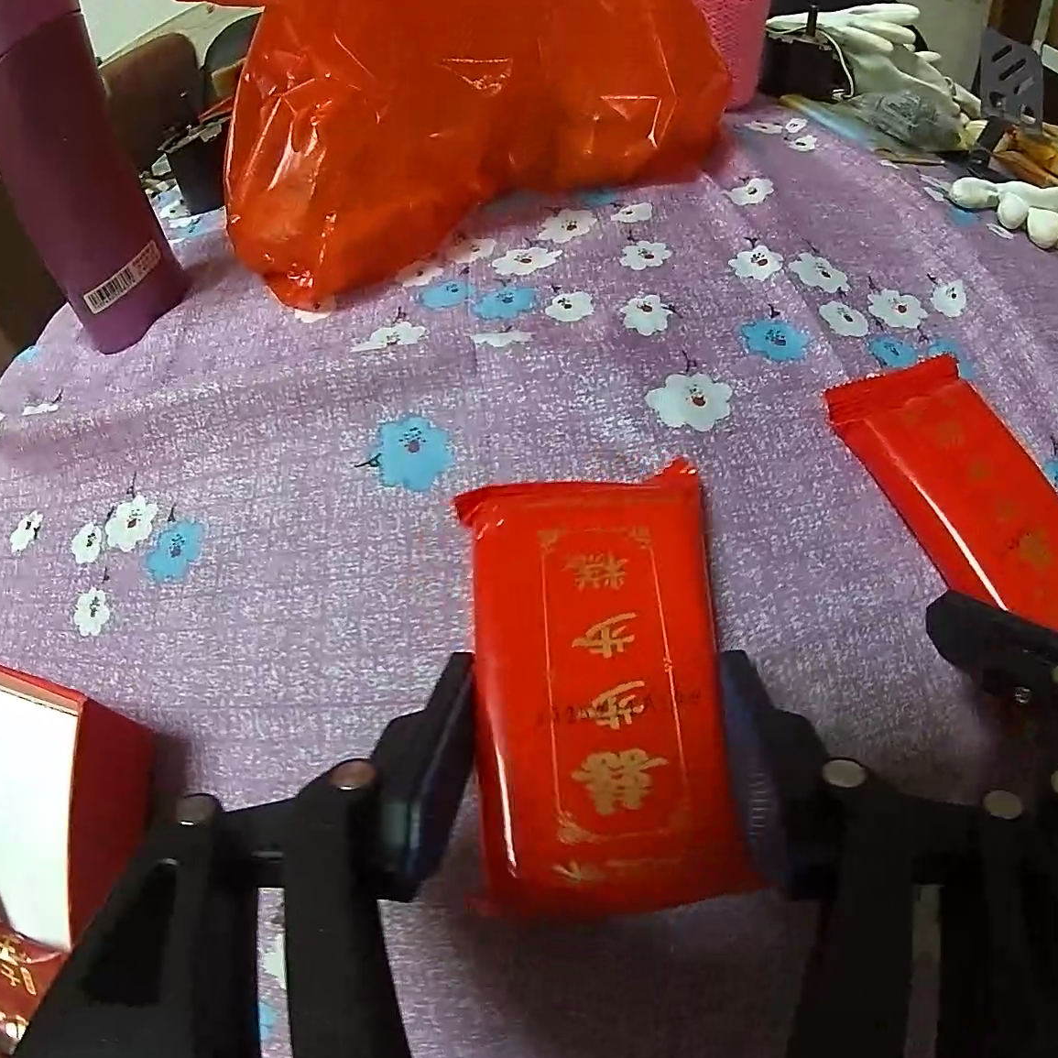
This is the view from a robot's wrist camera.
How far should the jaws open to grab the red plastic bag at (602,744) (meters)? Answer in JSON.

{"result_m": 0.049}

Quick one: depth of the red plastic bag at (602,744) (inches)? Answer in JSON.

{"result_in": 4.1}

